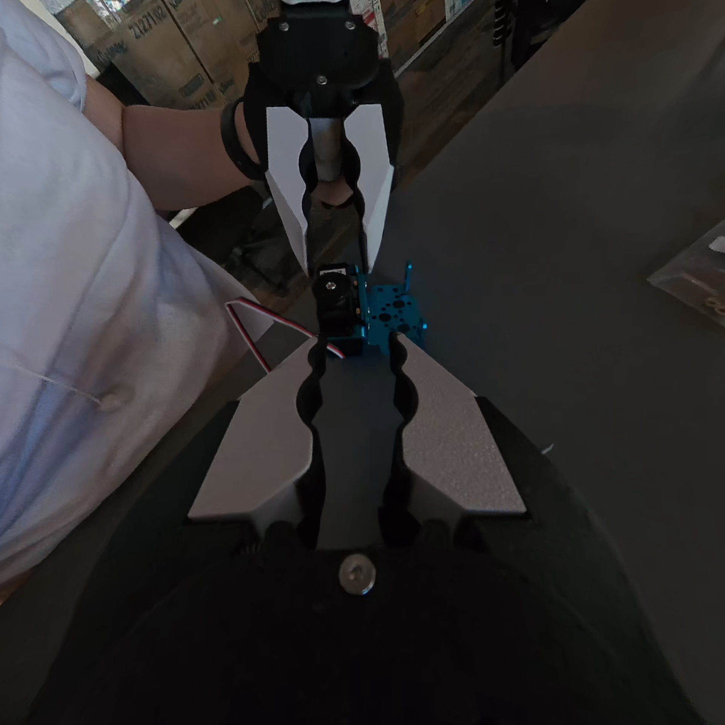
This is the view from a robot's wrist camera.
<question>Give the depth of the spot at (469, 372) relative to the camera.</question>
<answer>0.173 metres.</answer>
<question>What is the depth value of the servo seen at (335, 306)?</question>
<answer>0.155 metres.</answer>
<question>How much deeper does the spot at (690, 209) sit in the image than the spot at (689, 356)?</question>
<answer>0.030 metres.</answer>
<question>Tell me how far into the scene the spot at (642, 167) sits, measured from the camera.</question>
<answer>0.196 metres.</answer>
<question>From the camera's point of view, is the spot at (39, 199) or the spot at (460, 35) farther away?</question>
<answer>The spot at (460, 35).</answer>
